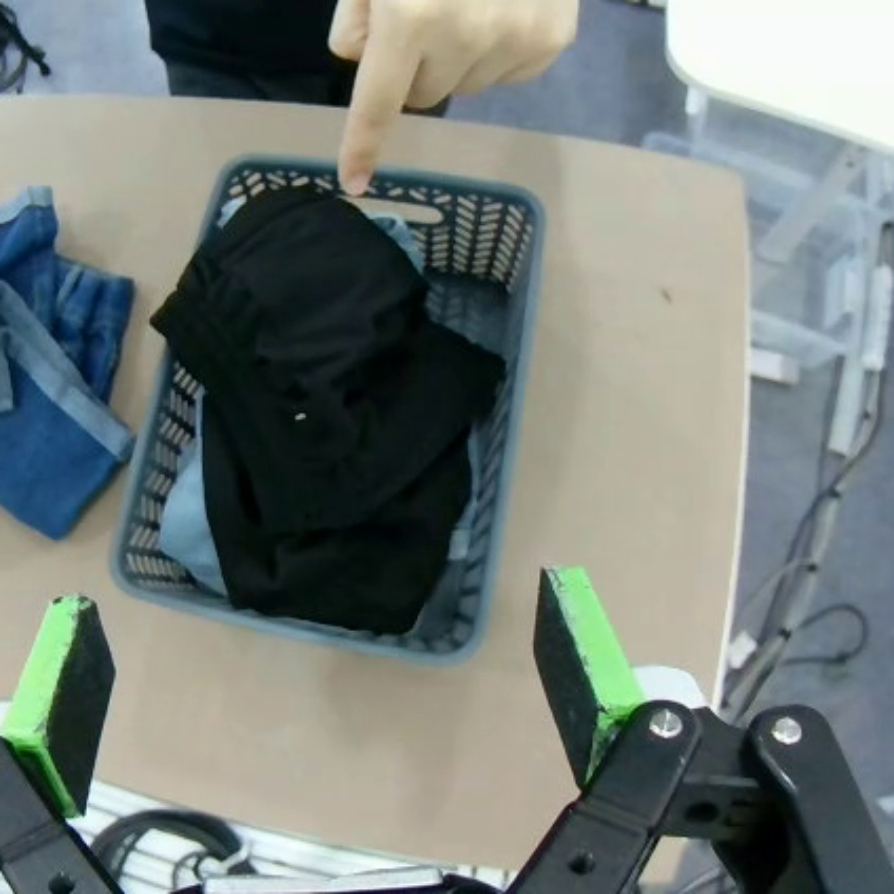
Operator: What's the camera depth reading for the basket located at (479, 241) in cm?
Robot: 54.3
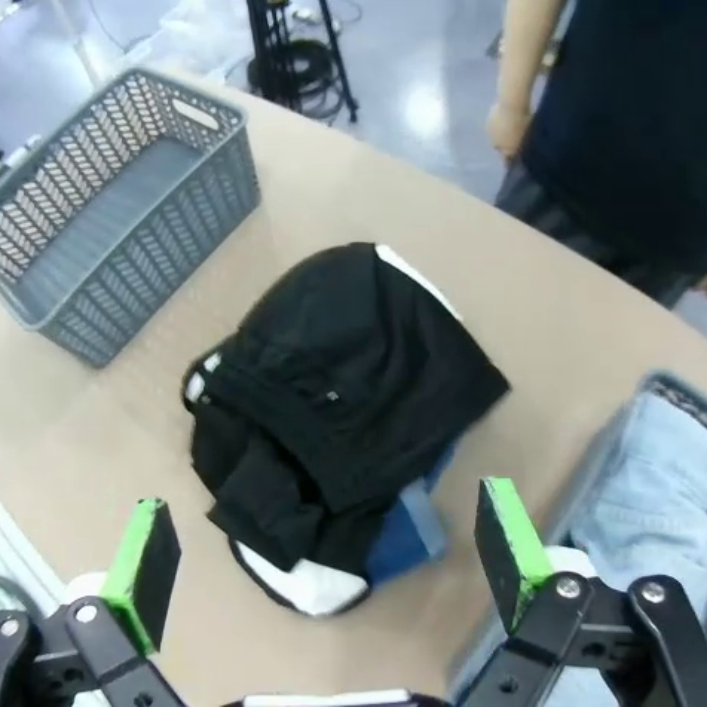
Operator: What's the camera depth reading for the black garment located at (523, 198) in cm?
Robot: 74.4
